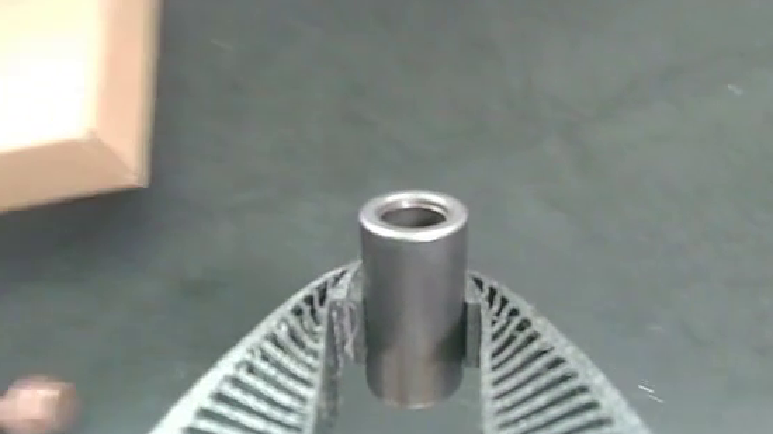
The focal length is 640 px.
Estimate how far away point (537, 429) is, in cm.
8.8
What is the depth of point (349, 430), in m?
0.212
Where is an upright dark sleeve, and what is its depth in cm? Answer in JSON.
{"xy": [413, 257], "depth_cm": 11.0}
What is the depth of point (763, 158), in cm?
23.8
